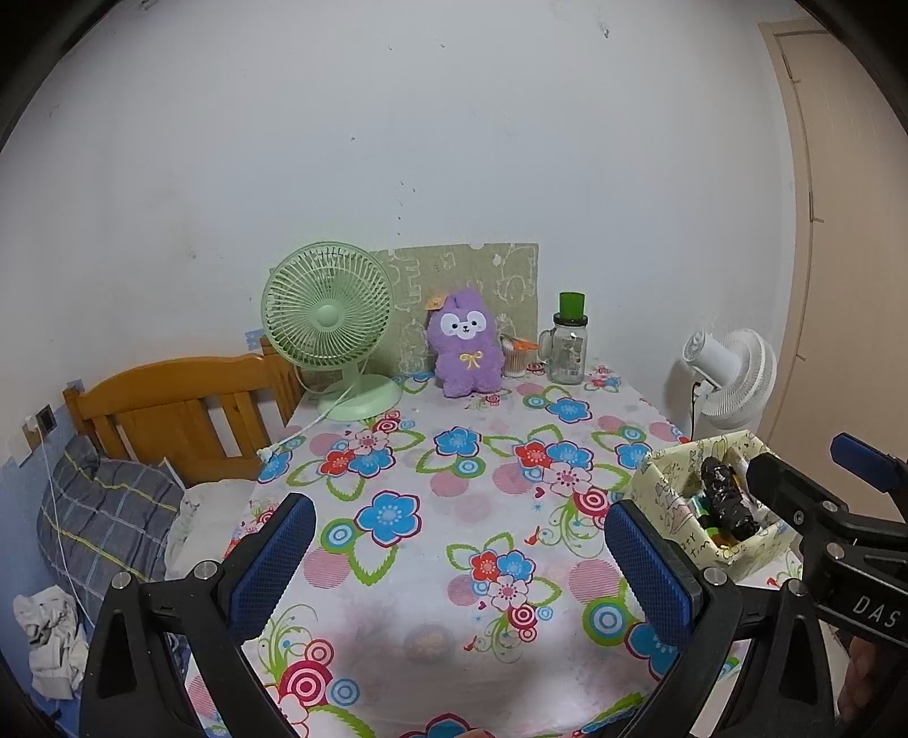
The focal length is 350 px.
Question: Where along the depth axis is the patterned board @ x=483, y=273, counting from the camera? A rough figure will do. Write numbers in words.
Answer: seventy-four centimetres

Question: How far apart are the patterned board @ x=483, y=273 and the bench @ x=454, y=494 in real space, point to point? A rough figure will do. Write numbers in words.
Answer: fifty centimetres

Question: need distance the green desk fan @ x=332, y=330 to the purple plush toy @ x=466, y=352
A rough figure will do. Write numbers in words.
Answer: twenty-seven centimetres

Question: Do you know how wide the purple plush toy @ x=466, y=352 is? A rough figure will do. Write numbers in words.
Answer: thirteen centimetres

